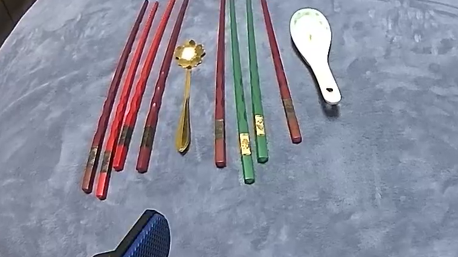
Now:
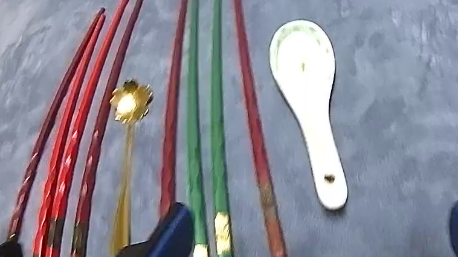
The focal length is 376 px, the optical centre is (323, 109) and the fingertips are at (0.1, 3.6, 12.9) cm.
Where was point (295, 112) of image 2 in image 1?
[306, 60]
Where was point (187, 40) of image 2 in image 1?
[227, 20]
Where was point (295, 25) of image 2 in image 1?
[306, 11]
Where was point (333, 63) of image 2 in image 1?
[330, 36]
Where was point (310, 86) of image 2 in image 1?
[315, 48]
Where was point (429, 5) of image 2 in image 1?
[394, 7]
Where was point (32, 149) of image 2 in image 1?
[108, 84]
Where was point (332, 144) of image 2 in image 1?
[331, 76]
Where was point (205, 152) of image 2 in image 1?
[246, 83]
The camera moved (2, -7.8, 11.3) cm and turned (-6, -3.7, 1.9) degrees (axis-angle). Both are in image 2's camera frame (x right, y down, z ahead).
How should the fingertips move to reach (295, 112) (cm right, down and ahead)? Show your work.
Same point in image 1: (306, 60)
Lens distortion: small
Corrected for the turn = (306, 60) rotated by (6, 3.7, -1.9) degrees = (328, 20)
Shift in y = 20 - 112 = -92 px
Pixels from centre = 20 - 109 = -89 px
Depth = (focal length × move down - pixels from centre × move ahead) / shift = (376 × (-7.8) - (-89) × 11.3) / (-92) = (-2932.8 - (-1005.7)) / (-92) = -1927.1 / (-92) = 20.9 cm
Right of the camera = (x - centre x) × depth / focal length = (295 - 323) × 20.9 / 376 = -1.6 cm
Down from the camera = (y - centre y) × depth / focal length = (112 - 109) × 20.9 / 376 = 0.2 cm
Offset = (right, down, depth) - fingertips = (-1.6, 0.2, 20.9) - (0.1, 3.6, 12.9) = (-1.7, -3.4, 8.0) cm
Is that point where the fingertips would close? no
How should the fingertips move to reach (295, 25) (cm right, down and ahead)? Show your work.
Same point in image 1: (306, 11)
Lens distortion: small
Corrected for the turn = (306, 11) rotated by (6, 3.7, -1.9) degrees = (326, -32)
Shift in y = -32 - 25 = -57 px
Pixels from centre = -32 - 109 = -141 px
Depth = (focal length × move down - pixels from centre × move ahead) / shift = (376 × (-7.8) - (-141) × 11.3) / (-57) = (-2932.8 - (-1593.3)) / (-57) = -1339.5 / (-57) = 23.5 cm
Right of the camera = (x - centre x) × depth / focal length = (295 - 323) × 23.5 / 376 = -1.8 cm
Down from the camera = (y - centre y) × depth / focal length = (25 - 109) × 23.5 / 376 = -5.2 cm
Offset = (right, down, depth) - fingertips = (-1.8, -5.2, 23.5) - (0.1, 3.6, 12.9) = (-1.9, -8.8, 10.6) cm
Is that point where the fingertips would close? no
